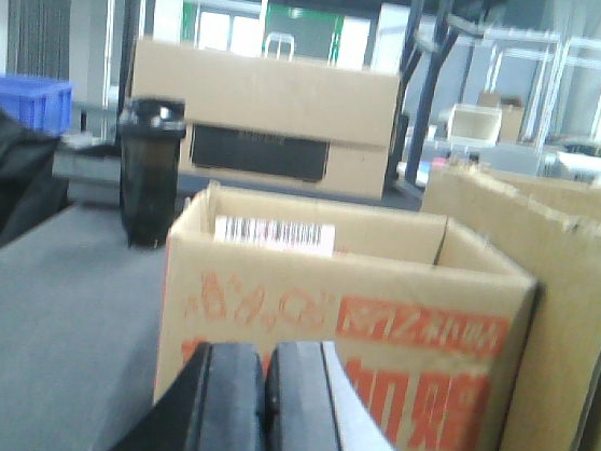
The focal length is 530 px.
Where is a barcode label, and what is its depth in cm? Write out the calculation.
Pixel: (315, 238)
Opposite edges: (216, 230), (334, 240)
Span in the image = √((334 - 216)² + (240 - 230)²) = 118 px
Actual span ≈ 10.0 cm
Distance from the camera = focal length × actual span / span in the image = 530 × 10.0 / 118 = 44.9 cm
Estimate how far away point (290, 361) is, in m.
0.094
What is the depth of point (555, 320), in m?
0.285
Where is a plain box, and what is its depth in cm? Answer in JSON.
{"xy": [340, 108], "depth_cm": 97.4}
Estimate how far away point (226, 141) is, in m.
0.977
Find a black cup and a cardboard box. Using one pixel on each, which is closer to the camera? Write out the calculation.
Black cup: at (152, 125), depth ≈ 70.1 cm
Cardboard box: at (422, 308), depth ≈ 30.2 cm
Compare the depths: 30.2 < 70.1
Answer: cardboard box
